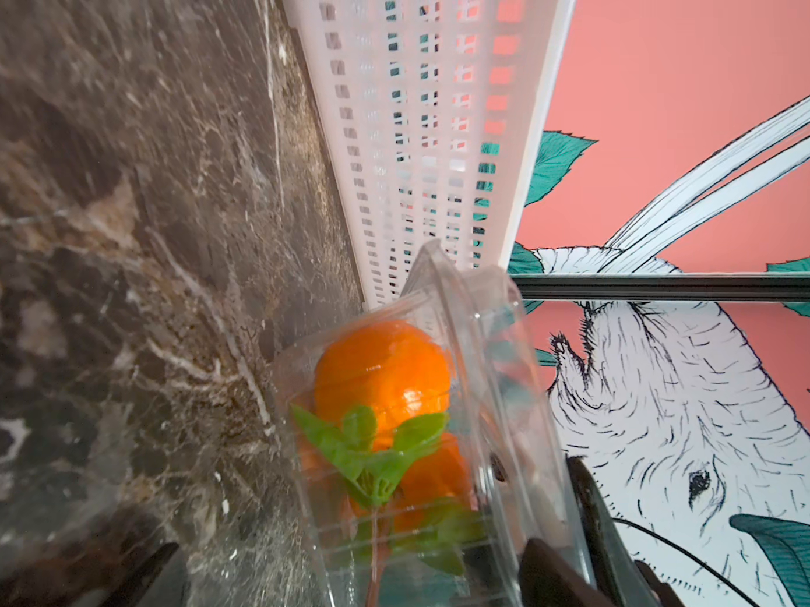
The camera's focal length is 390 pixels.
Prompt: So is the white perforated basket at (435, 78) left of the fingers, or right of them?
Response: Right, I think.

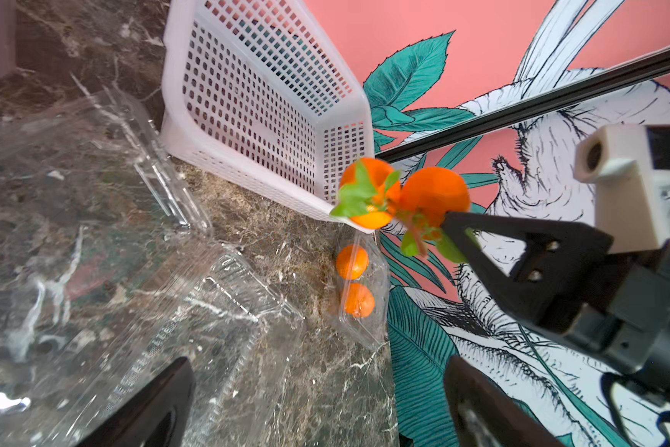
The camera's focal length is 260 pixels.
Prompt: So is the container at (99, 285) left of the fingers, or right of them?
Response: Left, I think.

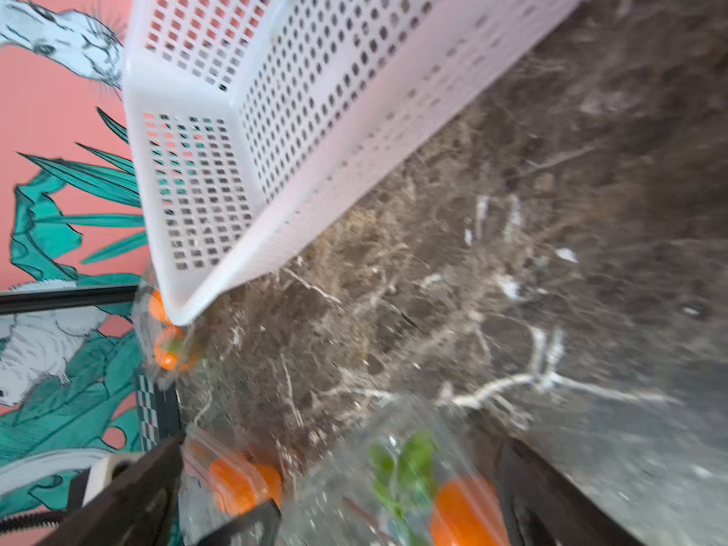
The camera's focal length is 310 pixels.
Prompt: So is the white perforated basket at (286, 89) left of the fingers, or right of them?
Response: Left, I think.

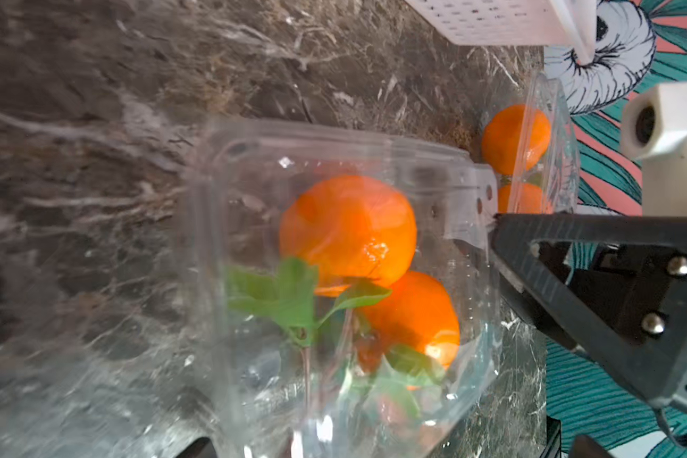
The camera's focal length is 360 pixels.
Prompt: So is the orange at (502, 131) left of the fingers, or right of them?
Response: Right, I think.

